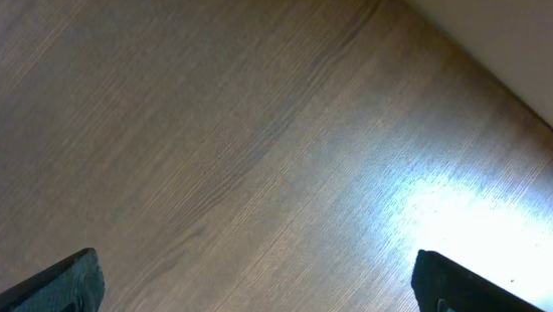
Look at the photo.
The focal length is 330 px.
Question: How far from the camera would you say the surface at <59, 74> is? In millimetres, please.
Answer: Approx. 362 millimetres.

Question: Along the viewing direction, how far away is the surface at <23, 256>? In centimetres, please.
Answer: Approx. 36.2 centimetres.

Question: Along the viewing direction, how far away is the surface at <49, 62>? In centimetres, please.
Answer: Approx. 36.1 centimetres.

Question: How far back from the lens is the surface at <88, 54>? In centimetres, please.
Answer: Approx. 36.6 centimetres.

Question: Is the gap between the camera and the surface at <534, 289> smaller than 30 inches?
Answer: Yes.

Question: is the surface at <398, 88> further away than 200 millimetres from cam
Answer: Yes.

